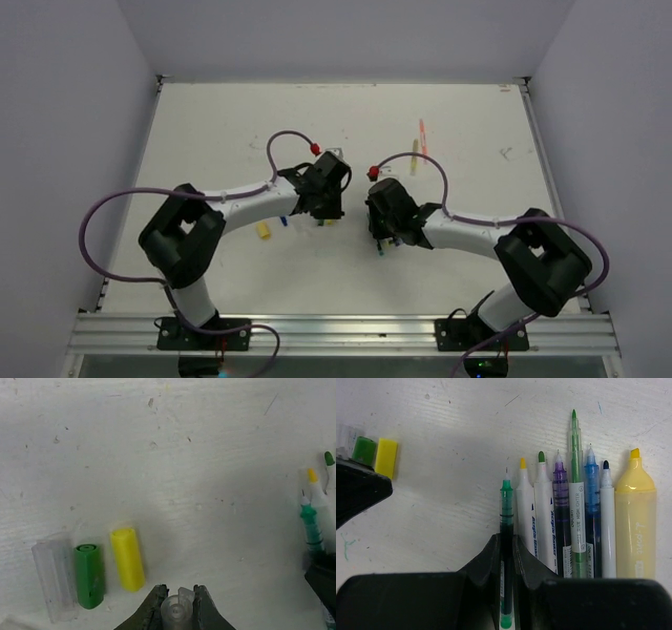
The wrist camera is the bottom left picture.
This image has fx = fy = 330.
Operator: camera to the yellow cap @ (127,559) distance pls
Report lengths in millimeters. No need to be exact.
Robot: 161
Operator: Tell me the distance between the camera and the green cap @ (90,574). Report lengths in millimeters. No need to be exact.
Robot: 158
Operator: Any idea how wide the yellow cap @ (127,559) is? Report lengths in millimeters. No need to be exact.
Robot: 13
Operator: the green cap @ (90,574) how wide
Report lengths in millimeters. No need to be exact.
Robot: 13
